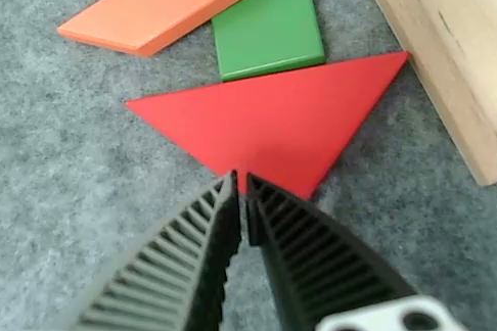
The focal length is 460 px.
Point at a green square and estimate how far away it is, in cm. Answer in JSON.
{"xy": [267, 35], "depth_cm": 16.0}
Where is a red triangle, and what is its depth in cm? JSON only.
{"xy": [278, 127], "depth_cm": 14.8}
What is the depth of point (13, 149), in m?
0.167
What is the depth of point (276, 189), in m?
0.120
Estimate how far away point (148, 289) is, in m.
0.088
